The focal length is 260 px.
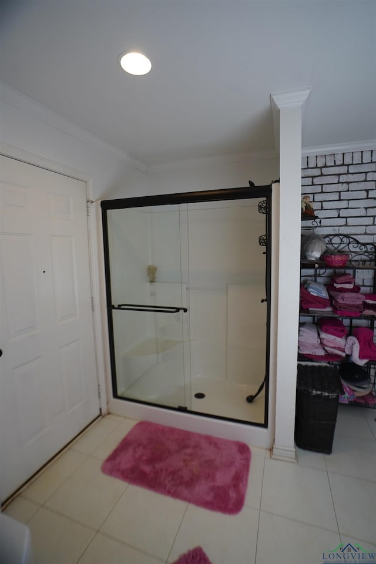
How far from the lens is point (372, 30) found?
1.11 meters

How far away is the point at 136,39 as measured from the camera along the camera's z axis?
115 centimetres

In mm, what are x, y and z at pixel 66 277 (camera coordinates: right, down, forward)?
(-900, -33, 1959)

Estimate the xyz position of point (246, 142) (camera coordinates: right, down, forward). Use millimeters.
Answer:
(506, -1207, 2283)

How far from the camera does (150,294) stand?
8.55 feet

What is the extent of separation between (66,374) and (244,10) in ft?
7.53

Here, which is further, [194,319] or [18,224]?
[194,319]

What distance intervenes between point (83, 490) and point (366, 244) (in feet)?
9.34

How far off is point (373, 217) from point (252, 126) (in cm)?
133

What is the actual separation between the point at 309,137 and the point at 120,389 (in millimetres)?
2729

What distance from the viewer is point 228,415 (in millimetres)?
2131

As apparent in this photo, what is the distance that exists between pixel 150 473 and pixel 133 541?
406 millimetres

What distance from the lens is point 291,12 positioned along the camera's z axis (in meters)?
1.03

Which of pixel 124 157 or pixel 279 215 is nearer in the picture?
pixel 279 215

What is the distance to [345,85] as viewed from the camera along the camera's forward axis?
1.49 m

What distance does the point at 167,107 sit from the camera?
171cm

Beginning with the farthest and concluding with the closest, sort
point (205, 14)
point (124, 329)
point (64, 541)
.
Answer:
point (124, 329) → point (64, 541) → point (205, 14)

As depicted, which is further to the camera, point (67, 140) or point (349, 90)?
point (67, 140)

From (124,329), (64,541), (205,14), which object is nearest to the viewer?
(205,14)

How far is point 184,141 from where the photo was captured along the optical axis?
2270 mm

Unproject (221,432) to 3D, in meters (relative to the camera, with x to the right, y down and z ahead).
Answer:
(0.26, 1.18, 2.06)

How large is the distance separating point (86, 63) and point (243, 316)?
7.22 ft

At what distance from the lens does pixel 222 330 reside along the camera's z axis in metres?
2.71
